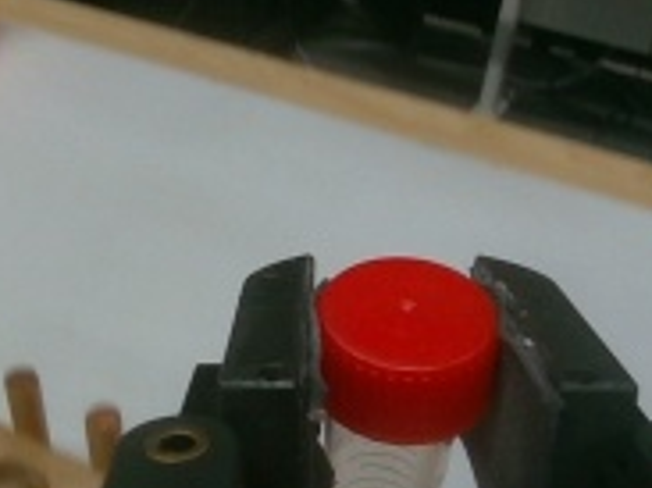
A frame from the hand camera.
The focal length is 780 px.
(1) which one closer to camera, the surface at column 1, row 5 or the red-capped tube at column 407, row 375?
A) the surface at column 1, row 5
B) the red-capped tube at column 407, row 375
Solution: B
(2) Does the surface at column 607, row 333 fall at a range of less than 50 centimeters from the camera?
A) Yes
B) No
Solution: A
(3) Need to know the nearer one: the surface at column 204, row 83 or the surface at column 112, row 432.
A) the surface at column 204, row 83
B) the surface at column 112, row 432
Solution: B
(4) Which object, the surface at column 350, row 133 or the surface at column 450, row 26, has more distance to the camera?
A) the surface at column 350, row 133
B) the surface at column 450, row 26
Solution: B
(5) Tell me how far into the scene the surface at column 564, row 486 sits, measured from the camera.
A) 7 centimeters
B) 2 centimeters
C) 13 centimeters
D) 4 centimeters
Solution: A
